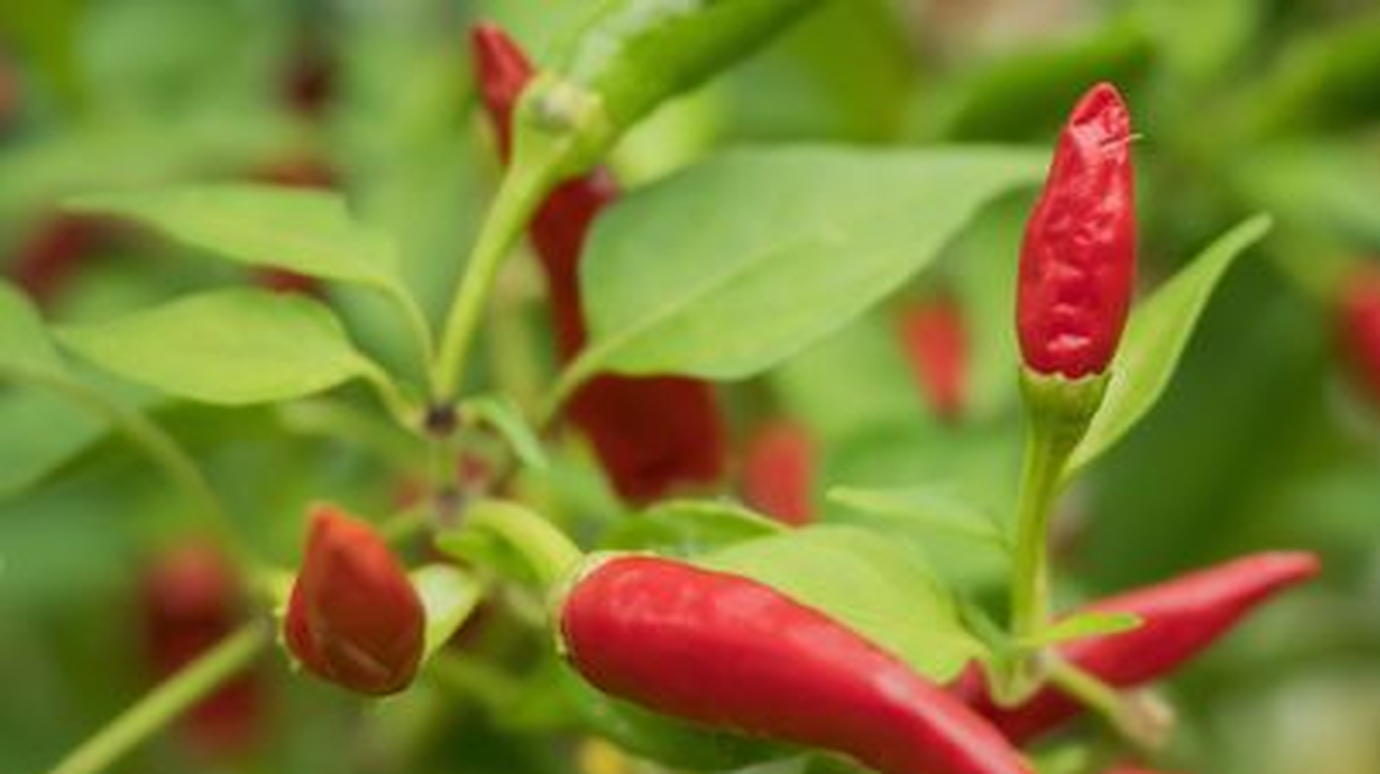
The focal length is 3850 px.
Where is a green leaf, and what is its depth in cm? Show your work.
Position in the image: (772, 252)
Edge pixels: (590, 318), (1041, 156)
Size in pixels = √((1041 − 590)² + (318 − 156)²) = 479 px
True size ≈ 4.5 cm
Depth = focal length × true size / size in pixels = 3850 × 4.5 / 479 = 36.2 cm
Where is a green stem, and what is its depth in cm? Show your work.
Position in the image: (486, 266)
Edge pixels: (435, 397), (531, 159)
Size in pixels = √((531 − 435)² + (397 − 159)²) = 257 px
True size ≈ 2.3 cm
Depth = focal length × true size / size in pixels = 3850 × 2.3 / 257 = 34.5 cm
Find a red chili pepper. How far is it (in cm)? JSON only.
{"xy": [786, 679], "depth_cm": 30.9}
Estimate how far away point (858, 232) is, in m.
0.36
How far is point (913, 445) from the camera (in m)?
0.42
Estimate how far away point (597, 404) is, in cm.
36.6
